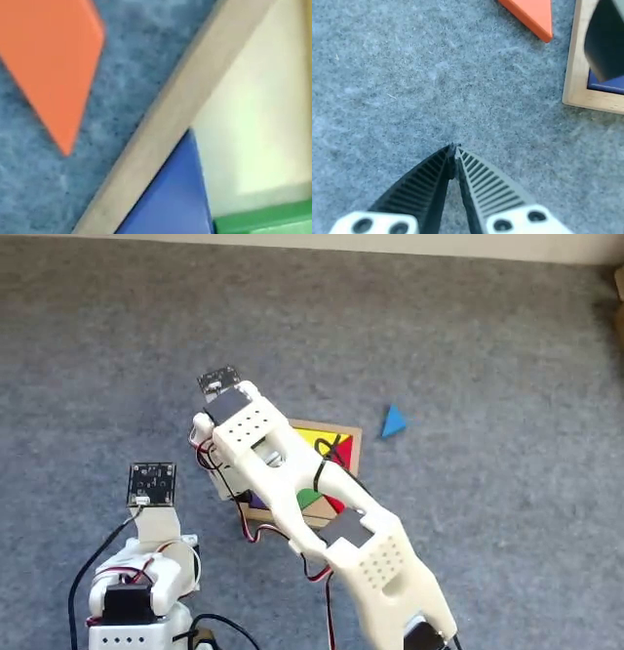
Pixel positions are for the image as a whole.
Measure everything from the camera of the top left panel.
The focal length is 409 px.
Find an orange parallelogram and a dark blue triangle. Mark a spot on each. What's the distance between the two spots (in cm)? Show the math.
Orange parallelogram: pixel (29, 39), depth ≈ 9.4 cm
Dark blue triangle: pixel (175, 217), depth ≈ 12.0 cm
Gap in the image plane ≈ 5.6 cm
Depth gap = 12.0 - 9.4 = 2.6 cm
Straight-line distance = √(gap in the image plane² + depth gap²) = √(5.6² + 2.6²) = 6.2 cm
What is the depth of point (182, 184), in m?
0.114
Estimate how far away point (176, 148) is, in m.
0.109
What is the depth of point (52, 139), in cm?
11.8
